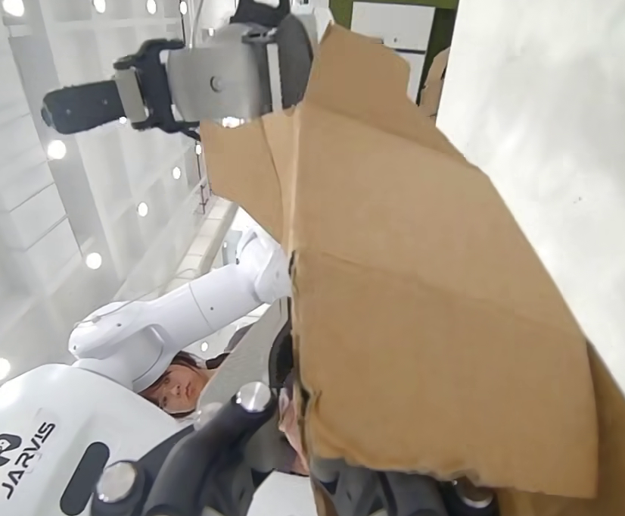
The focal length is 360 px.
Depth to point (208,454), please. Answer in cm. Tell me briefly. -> From the lens, point (208,454) is about 6.8 cm away.
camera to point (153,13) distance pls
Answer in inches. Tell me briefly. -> Point (153,13) is at a depth of 253.4 in.
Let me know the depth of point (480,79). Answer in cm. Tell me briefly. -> From the viewpoint of this photo, point (480,79) is 43.4 cm away.
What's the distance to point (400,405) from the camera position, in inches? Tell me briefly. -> The distance from the camera to point (400,405) is 2.8 in.
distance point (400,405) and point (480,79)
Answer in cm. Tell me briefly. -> Taking depth into account, point (400,405) and point (480,79) are 47.0 cm apart.
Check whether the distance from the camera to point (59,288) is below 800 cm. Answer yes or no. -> Yes
